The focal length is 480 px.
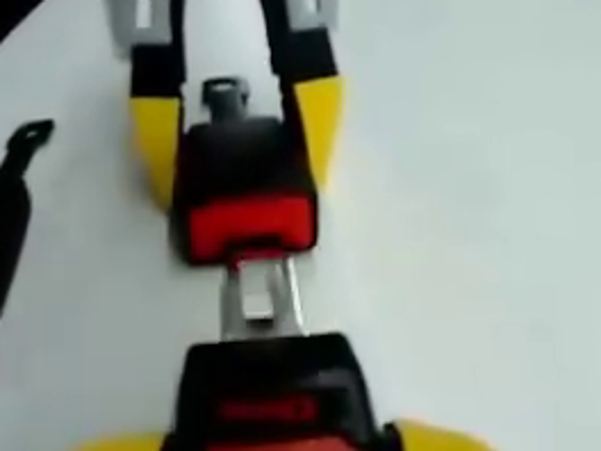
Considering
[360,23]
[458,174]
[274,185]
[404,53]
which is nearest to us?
[274,185]

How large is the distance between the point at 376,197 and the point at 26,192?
0.160 meters

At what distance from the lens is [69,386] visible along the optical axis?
13.8 cm

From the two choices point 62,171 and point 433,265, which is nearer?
point 433,265

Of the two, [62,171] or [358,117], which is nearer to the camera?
[62,171]

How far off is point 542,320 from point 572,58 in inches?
12.18

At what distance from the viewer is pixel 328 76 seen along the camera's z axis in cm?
19.1

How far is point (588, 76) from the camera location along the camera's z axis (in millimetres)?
329

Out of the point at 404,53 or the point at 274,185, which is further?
the point at 404,53

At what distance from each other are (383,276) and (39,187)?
0.570ft

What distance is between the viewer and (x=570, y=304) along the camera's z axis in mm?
162

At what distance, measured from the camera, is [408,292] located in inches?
6.66

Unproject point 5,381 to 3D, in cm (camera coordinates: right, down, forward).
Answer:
(-10.1, 5.5, 13.7)

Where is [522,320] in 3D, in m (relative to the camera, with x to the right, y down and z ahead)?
(0.080, 0.034, 0.158)

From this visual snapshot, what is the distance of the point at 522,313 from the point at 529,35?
0.343m

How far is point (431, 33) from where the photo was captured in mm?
379

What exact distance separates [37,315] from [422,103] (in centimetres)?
23.7

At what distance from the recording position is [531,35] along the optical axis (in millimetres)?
393

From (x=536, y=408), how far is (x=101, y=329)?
0.488ft

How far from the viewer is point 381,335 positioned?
0.155m

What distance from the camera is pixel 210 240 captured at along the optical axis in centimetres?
16.7

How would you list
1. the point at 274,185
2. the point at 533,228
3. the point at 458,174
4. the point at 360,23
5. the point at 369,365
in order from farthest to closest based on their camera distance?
the point at 360,23 > the point at 458,174 > the point at 533,228 > the point at 274,185 > the point at 369,365

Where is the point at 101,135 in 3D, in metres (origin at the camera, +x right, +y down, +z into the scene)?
(-0.114, -0.052, 0.255)
